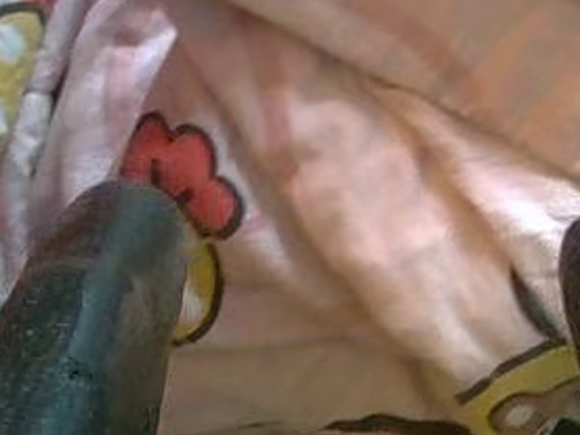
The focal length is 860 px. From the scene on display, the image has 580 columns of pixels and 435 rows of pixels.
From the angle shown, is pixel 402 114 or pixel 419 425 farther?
pixel 419 425

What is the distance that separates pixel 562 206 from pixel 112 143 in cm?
17.0

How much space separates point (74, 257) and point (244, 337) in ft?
0.814

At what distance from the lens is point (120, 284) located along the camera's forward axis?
7.6 cm

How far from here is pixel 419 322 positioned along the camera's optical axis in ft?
0.920

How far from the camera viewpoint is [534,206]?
270 millimetres

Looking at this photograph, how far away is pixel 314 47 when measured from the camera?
28.7cm

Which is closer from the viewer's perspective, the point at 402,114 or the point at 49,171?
the point at 402,114

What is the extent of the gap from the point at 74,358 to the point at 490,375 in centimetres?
23.4

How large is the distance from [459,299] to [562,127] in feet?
0.213

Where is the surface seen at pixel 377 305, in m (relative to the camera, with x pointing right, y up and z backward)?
(0.029, -0.029, -0.285)

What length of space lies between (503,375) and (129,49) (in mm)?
184

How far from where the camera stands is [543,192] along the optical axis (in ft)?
0.886

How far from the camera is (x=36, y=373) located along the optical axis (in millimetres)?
64

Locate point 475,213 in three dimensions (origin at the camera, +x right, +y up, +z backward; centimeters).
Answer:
(6.0, 0.2, -27.5)

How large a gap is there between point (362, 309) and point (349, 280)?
0.013 m

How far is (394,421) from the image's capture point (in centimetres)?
34.0

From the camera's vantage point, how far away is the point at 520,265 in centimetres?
27.0

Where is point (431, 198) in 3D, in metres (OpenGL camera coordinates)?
(0.046, 0.006, -0.279)

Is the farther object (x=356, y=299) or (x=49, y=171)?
(x=49, y=171)

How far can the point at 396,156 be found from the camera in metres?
0.282
